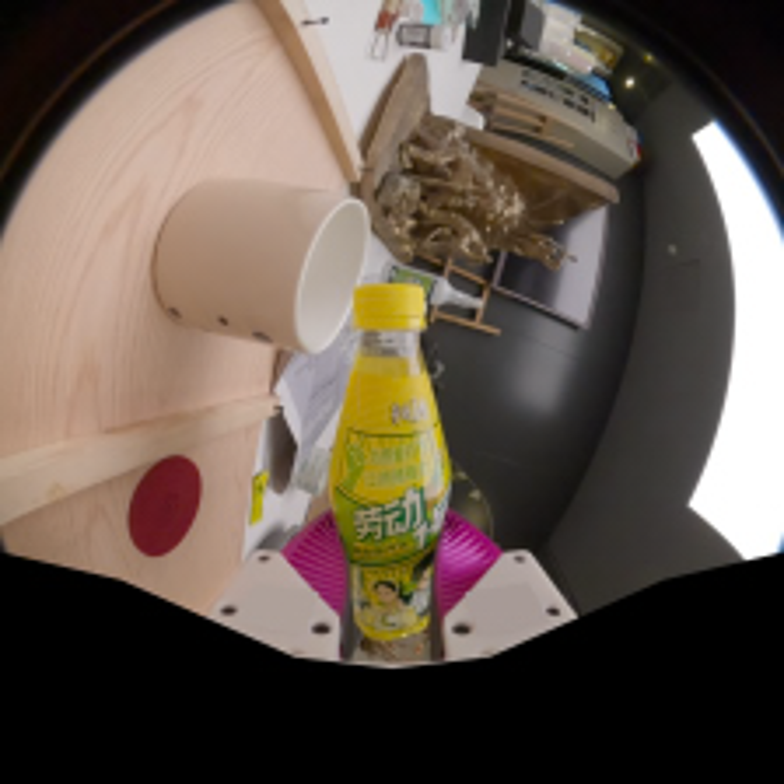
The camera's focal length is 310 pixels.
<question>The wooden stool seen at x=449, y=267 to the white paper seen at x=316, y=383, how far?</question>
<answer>Somewhere around 2.088 meters.</answer>
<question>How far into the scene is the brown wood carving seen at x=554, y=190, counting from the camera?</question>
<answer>I'd say 0.411 meters.</answer>
